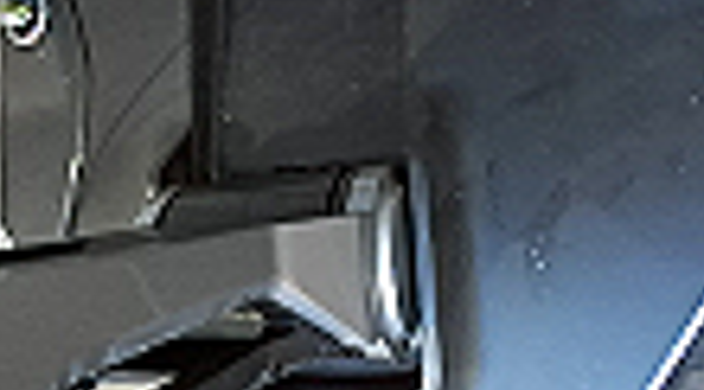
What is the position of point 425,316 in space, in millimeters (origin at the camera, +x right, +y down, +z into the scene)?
(49, 82, 373)

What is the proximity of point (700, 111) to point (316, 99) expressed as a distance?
0.27 metres

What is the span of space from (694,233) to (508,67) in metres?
0.16

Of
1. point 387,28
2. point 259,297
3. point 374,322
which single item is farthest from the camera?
point 387,28

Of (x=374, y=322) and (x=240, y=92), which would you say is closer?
(x=374, y=322)

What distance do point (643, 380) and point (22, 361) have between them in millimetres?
355

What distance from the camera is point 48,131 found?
20.76 inches

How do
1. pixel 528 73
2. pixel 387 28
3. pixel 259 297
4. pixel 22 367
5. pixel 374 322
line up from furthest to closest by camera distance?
pixel 387 28 → pixel 528 73 → pixel 374 322 → pixel 259 297 → pixel 22 367

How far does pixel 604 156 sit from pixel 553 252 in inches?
2.77

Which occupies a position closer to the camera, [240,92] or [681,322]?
[681,322]

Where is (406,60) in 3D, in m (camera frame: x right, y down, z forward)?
(0.042, -0.105, 0.450)

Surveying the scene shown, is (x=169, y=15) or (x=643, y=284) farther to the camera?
(x=169, y=15)

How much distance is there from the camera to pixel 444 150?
40.5 cm

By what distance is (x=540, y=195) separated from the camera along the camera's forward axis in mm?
381

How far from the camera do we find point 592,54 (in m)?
0.38

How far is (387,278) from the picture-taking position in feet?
1.07

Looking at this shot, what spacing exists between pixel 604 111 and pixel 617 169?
3.9 cm

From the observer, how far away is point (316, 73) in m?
0.47

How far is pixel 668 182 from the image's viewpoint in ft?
1.18

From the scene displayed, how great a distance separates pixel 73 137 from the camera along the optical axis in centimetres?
51.7

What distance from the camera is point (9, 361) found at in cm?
12.4

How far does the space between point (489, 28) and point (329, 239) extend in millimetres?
212

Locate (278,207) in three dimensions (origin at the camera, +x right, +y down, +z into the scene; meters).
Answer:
(-0.046, 0.008, 0.349)
